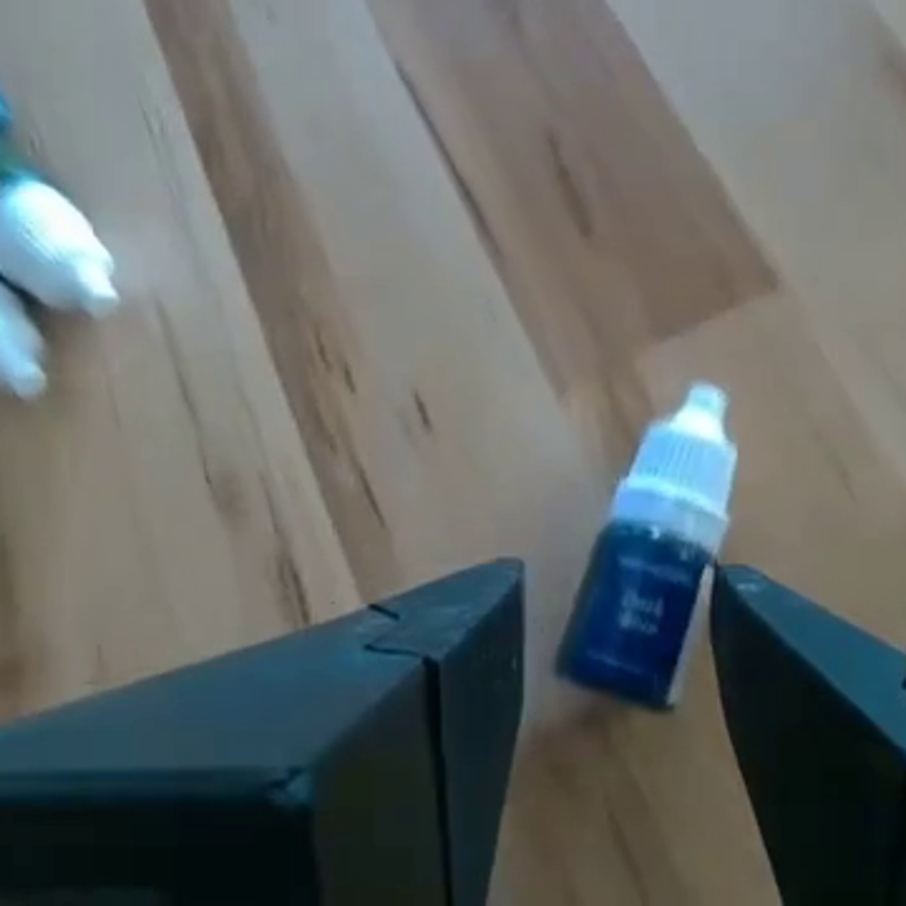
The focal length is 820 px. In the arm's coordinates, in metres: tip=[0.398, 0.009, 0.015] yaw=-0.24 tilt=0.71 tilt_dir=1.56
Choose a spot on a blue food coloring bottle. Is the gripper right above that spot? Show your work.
Blue food coloring bottle: pixel (643, 585)
Spot straight below the gripper: (633, 594)
Gap right in the picture ≈ 0.002 m
Gap up in the picture ≈ 0.001 m
Picture right, in the arm's axes = (cos(yaw), sin(yaw)) = (cos(-0.24), sin(-0.24)) = (0.971, -0.238)
Picture up, in the arm's axes = (-sin(yaw), cos(yaw)) = (0.238, 0.971)
Move = gap right * picture right + gap up * picture up = 0.002 * (0.971, -0.238) + 0.001 * (0.238, 0.971) = (0.002, 0.000) m
New position = tip + move = (0.398, 0.009) + (0.002, 0.000) = (0.400, 0.009) m
Distance to move = sqrt(0.002^2 + 0.000^2) = 0.002 m
Lined up (within 0.02 m)? 0.002 < 0.02, so yes
